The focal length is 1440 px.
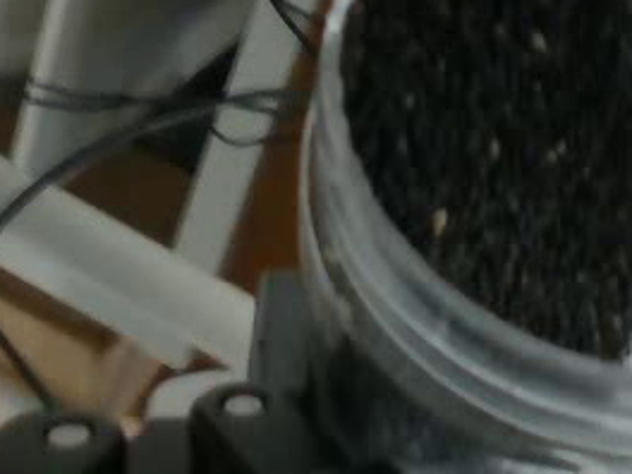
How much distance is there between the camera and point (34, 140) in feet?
4.950

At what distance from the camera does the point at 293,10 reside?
4.044ft

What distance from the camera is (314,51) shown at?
4.054 feet

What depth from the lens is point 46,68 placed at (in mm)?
1387

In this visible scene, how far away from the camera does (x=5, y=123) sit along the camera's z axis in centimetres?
170.7

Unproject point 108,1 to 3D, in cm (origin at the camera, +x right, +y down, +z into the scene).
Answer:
(-20.5, -23.4, 142.1)

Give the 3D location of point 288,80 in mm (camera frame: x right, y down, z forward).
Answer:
(-24, -138, 1267)

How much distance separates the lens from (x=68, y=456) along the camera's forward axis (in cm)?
13.8

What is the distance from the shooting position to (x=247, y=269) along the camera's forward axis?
1.366 meters

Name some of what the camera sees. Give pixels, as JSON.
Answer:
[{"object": "jar", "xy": [628, 144]}]

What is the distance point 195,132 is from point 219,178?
280 mm

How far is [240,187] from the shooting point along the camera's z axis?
132.8 cm
